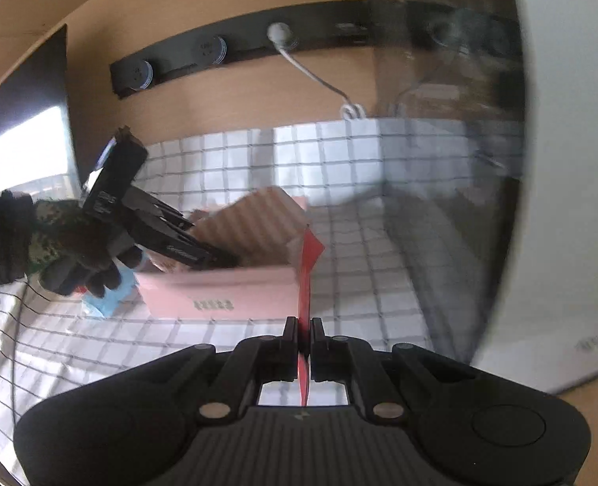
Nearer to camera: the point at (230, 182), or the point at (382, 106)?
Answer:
point at (382, 106)
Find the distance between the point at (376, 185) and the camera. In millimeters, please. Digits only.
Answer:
457
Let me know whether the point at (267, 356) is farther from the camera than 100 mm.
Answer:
no
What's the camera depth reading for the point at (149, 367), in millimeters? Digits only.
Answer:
70
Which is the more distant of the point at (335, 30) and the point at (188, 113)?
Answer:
point at (188, 113)
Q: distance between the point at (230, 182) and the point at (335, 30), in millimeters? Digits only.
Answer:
315
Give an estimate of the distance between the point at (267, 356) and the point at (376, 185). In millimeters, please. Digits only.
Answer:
413
